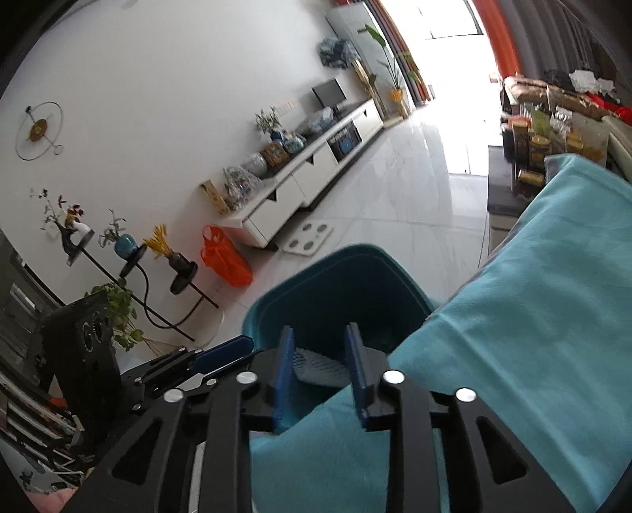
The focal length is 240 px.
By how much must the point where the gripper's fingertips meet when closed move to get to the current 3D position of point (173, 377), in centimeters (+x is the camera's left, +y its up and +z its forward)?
(10.7, -4.0, 1.3)

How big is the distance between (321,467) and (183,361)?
124 millimetres

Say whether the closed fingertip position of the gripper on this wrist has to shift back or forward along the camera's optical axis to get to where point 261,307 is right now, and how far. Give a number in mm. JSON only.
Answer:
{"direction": "forward", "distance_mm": 162}

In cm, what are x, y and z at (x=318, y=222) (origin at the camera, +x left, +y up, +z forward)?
(-0.3, 34.7, 164.1)

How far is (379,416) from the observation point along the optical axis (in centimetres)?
6.4

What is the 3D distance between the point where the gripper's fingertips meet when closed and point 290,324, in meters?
0.19

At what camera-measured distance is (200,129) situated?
134.5 centimetres

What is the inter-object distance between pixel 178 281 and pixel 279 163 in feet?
3.58

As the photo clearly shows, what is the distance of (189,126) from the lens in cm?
128.5

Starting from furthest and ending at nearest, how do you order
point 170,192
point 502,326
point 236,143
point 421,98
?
1. point 421,98
2. point 236,143
3. point 170,192
4. point 502,326

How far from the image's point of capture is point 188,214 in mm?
1437

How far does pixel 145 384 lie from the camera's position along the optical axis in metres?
0.10

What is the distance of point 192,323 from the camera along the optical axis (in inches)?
60.79

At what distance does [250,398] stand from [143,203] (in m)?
1.65

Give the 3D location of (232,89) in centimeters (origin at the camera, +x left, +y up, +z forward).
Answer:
(67.5, 143.3, 140.3)

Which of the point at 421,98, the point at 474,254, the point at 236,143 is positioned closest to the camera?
the point at 474,254

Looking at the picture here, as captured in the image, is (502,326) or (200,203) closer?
(502,326)

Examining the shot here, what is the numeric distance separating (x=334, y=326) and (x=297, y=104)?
7.353 feet

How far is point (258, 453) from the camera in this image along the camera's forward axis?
12.9 centimetres

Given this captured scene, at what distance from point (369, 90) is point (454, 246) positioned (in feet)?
7.86

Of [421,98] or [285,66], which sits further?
[421,98]

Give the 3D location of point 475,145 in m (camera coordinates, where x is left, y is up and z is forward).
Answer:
(-1.280, 1.042, 1.467)

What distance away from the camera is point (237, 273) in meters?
1.52

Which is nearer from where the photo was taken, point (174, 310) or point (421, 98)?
point (174, 310)

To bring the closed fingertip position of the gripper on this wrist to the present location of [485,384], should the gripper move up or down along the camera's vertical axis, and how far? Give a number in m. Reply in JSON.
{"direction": "down", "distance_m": 0.023}

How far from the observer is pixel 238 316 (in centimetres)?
138.3

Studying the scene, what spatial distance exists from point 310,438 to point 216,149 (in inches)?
71.81
